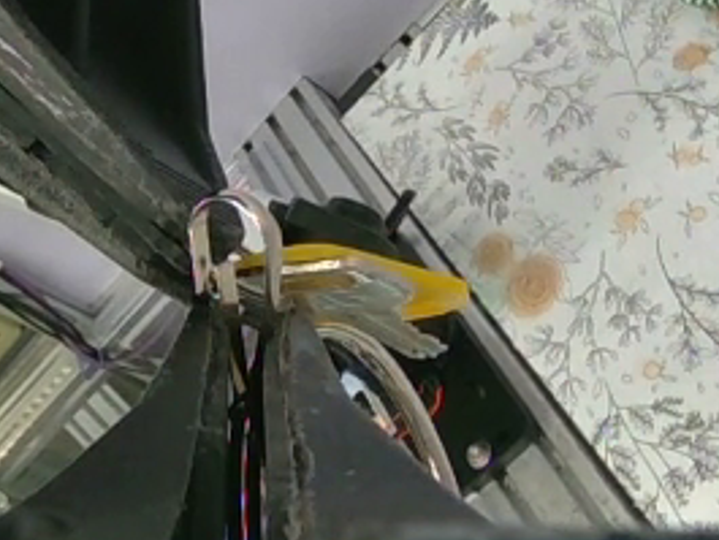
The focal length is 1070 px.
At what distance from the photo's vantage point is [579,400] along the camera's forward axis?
58.3cm

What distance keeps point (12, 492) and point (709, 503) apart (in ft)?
1.990

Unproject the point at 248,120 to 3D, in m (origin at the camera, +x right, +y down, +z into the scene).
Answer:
(-0.094, -0.125, 0.879)

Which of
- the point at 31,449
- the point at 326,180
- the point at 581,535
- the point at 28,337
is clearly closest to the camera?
the point at 581,535

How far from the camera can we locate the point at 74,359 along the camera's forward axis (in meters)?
0.917

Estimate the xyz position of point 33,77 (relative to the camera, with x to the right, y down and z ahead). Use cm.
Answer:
(-4.6, -2.7, 14.6)

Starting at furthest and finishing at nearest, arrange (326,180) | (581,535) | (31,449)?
1. (31,449)
2. (326,180)
3. (581,535)

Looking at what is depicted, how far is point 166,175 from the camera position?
5.67 inches

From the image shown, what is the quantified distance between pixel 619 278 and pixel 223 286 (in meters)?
0.484

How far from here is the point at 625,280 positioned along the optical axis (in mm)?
596

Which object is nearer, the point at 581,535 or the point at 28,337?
the point at 581,535

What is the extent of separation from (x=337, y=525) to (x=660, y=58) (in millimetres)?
614

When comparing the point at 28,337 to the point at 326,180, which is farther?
the point at 28,337

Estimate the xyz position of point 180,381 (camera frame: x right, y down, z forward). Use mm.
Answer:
(-19, 11, 111)

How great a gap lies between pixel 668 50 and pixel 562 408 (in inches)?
8.84

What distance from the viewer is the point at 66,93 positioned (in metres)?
0.145

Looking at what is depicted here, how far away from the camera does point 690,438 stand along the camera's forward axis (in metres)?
0.536

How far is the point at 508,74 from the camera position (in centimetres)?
72.3

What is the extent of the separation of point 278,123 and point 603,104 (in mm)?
306

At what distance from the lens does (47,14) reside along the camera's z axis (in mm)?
173

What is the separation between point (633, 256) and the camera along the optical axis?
0.599m

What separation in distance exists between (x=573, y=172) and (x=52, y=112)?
0.534 m

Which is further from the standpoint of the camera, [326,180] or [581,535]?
[326,180]
